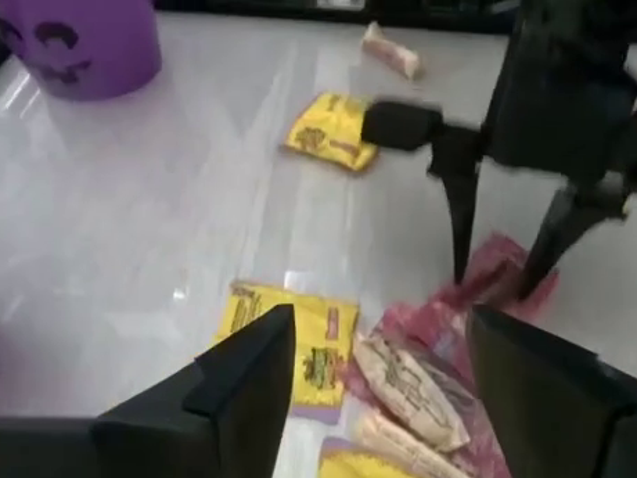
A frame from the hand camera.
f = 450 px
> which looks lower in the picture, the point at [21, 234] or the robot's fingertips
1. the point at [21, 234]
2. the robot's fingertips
2.
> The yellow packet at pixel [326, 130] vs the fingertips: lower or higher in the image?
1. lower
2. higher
2.
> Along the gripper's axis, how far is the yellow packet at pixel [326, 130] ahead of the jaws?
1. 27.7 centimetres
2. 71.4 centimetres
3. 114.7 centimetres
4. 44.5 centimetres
1.
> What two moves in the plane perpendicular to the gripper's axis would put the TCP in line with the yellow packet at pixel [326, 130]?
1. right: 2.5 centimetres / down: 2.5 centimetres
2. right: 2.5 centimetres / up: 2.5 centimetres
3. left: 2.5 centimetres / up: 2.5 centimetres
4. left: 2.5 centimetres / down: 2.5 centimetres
3.
